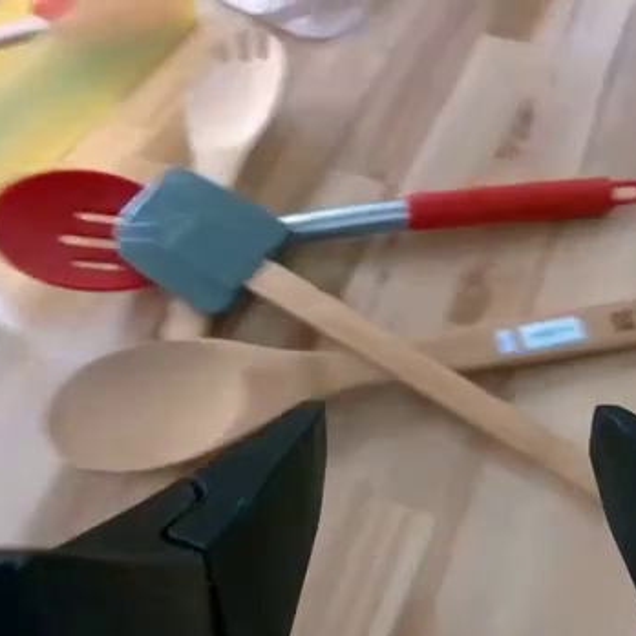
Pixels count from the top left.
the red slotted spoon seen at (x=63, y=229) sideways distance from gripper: Left: 19 cm.
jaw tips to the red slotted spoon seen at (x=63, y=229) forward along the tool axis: 21 cm.
